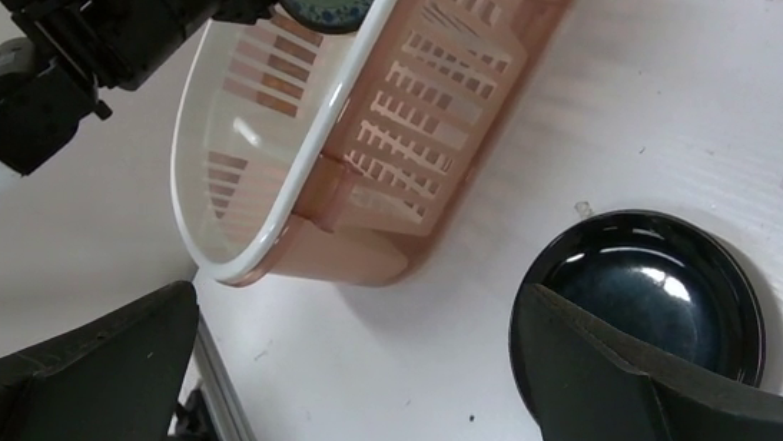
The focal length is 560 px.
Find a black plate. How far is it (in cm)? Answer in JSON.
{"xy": [646, 272], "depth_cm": 33.2}
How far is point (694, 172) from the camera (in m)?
0.332
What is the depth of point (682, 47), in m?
0.359
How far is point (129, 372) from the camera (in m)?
0.110
